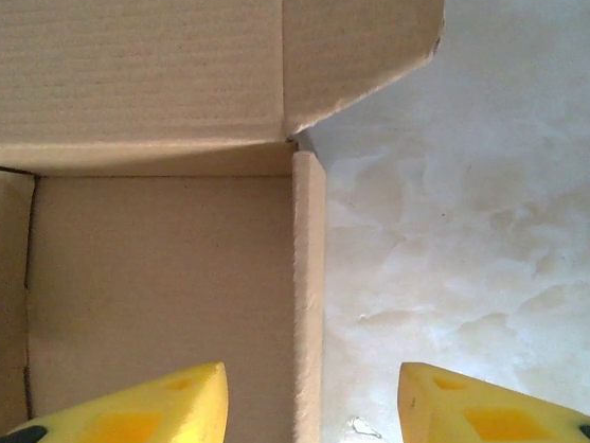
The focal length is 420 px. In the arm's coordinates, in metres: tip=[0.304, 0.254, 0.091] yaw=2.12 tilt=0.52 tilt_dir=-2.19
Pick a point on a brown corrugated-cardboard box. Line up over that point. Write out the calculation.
Brown corrugated-cardboard box: pixel (146, 93)
Where the gripper would land: (355, 315)
Offset right in the image ≈ -0.051 m
Offset up in the image ≈ 0.075 m
Image right, in the arm's axes = (cos(yaw), sin(yaw)) = (cos(2.12), sin(2.12)) = (-0.522, 0.853)
Image up, in the arm's axes = (-sin(yaw), cos(yaw)) = (-0.853, -0.522)
Move = offset right × image right + offset up × image up = -0.051 × (-0.522, 0.853) + 0.075 × (-0.853, -0.522) = (-0.037, -0.083) m
Target = tip + move = (0.304, 0.254) + (-0.037, -0.083) = (0.267, 0.171) m
Length of the move = √((-0.037)² + (-0.083)²) = 0.091 m
Lined up before the move (within 0.02 m)? 0.091 ≥ 0.02, so no
